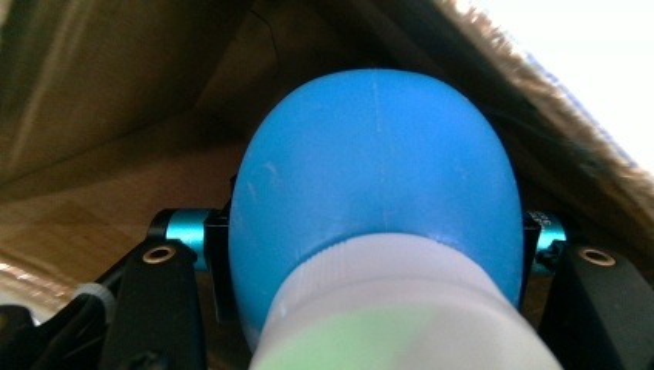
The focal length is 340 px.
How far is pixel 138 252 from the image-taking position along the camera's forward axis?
2.90 inches

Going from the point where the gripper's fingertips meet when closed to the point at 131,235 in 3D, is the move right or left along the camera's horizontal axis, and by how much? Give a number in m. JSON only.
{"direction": "left", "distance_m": 0.065}

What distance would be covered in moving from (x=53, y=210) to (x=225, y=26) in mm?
130

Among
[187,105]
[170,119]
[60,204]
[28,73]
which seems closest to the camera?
[28,73]

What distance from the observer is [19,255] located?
0.07 metres

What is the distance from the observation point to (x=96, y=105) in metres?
0.10

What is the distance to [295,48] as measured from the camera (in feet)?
0.67

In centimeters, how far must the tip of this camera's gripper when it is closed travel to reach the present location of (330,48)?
12.9

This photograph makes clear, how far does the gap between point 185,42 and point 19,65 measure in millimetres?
81

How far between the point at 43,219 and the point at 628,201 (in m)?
0.13

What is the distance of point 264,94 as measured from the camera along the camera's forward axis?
0.703 feet

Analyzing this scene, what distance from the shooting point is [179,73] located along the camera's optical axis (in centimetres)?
15.2

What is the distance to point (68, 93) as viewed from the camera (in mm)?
83

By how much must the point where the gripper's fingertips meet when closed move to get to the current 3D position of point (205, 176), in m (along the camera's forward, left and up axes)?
(0.040, 0.065, 0.011)

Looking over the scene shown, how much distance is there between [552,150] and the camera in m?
0.07

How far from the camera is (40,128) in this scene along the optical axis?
8.1 cm

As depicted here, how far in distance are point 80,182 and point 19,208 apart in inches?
0.81

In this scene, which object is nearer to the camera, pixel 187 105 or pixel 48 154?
pixel 48 154

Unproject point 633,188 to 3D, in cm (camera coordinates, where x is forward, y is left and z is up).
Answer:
(6.2, -5.7, -0.1)

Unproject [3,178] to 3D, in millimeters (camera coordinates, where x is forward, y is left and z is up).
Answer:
(80, 77, 2)

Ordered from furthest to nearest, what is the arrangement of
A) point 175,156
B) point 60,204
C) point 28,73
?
point 175,156 > point 60,204 > point 28,73

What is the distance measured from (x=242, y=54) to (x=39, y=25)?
0.499ft

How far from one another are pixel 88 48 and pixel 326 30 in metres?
0.15

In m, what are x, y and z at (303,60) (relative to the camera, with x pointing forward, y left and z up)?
(0.207, 0.015, 0.077)

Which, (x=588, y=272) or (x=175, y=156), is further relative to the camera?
(x=175, y=156)

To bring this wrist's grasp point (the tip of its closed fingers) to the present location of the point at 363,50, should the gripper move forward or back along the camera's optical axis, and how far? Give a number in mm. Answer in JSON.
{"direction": "forward", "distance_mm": 84}

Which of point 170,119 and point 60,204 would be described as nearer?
point 60,204
